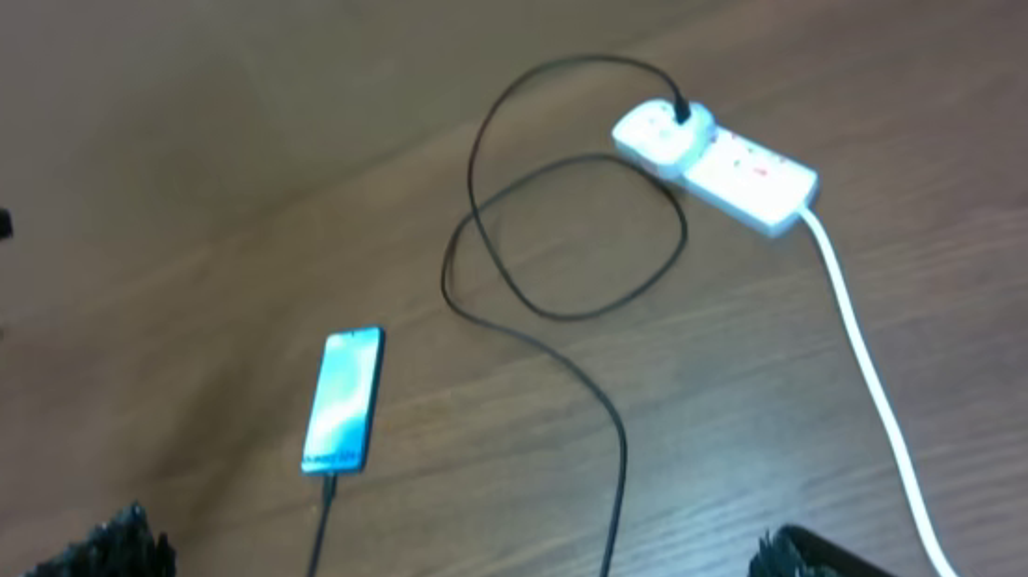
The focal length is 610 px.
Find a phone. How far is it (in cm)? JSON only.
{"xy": [338, 430], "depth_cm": 61.2}
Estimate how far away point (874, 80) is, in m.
0.554
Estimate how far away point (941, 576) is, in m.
0.368
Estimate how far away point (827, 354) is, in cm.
45.7
